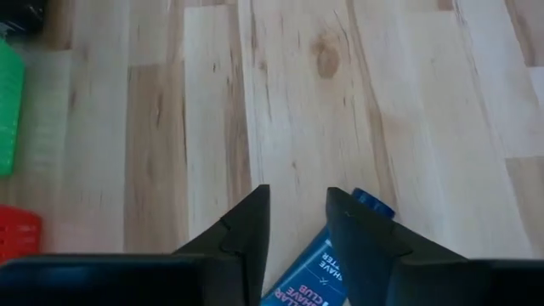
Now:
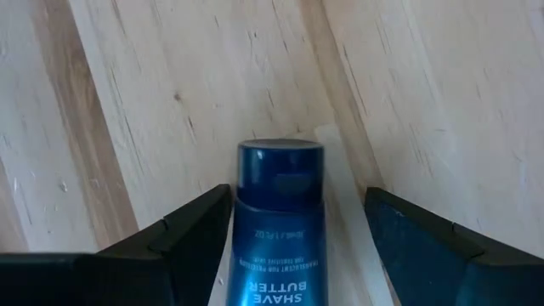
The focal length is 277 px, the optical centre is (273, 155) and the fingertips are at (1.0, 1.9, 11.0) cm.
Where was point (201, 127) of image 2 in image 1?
[303, 184]
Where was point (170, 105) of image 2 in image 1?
[289, 169]
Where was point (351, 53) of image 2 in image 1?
[394, 161]
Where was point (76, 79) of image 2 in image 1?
[239, 144]
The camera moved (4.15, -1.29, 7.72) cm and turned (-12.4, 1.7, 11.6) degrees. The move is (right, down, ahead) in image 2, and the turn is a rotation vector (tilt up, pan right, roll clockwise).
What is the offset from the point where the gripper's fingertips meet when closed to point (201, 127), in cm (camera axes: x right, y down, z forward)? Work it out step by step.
Same point in image 1: (303, 184)
Lens distortion: small
Without the rotation = (303, 184) rotated by (12.4, -1.7, -11.6) degrees = (294, 118)
Shift in x = 294 - 201 = 93 px
Pixels from centre = 294 - 273 = 21 px
Depth = (focal length × move right - pixels from centre × move ahead) / shift = (277 × 4.15 - 21 × 7.72) / 93 = (1149.55 - 162.12) / 93 = 987.43 / 93 = 10.6 cm
Right of the camera = (x - centre x) × depth / focal length = (201 - 273) × 10.6 / 277 = -2.8 cm
Down from the camera = (y - centre y) × depth / focal length = (127 - 155) × 10.6 / 277 = -1.1 cm
Offset = (right, down, depth) - fingertips = (-2.8, -1.1, 10.6) - (1.0, 1.9, 11.0) = (-3.8, -3.0, -0.4) cm
Would closing now pinch that exact spot? no
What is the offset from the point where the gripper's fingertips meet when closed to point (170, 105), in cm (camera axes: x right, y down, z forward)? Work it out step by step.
Same point in image 1: (289, 169)
Lens distortion: small
Without the rotation = (289, 169) rotated by (12.4, -1.7, -11.6) degrees = (277, 106)
Shift in x = 277 - 170 = 107 px
Pixels from centre = 277 - 273 = 4 px
Depth = (focal length × move right - pixels from centre × move ahead) / shift = (277 × 4.15 - 4 × 7.72) / 107 = (1149.55 - 30.88) / 107 = 1118.67 / 107 = 10.5 cm
Right of the camera = (x - centre x) × depth / focal length = (170 - 273) × 10.5 / 277 = -3.9 cm
Down from the camera = (y - centre y) × depth / focal length = (105 - 155) × 10.5 / 277 = -1.9 cm
Offset = (right, down, depth) - fingertips = (-3.9, -1.9, 10.5) - (1.0, 1.9, 11.0) = (-4.9, -3.8, -0.5) cm
Would closing now pinch that exact spot? no
